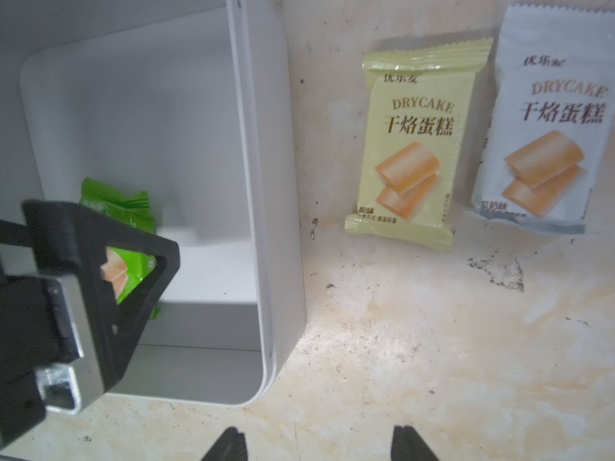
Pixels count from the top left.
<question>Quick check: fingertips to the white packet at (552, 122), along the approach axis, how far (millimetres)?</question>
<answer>Around 73 mm to go.</answer>
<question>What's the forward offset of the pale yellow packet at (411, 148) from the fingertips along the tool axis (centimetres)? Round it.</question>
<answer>About 8 cm, forward only.</answer>
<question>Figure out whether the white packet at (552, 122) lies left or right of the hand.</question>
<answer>It's right for the white packet at (552, 122).</answer>
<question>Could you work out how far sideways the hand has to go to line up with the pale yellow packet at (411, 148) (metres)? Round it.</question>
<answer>0.04 m to the right.</answer>
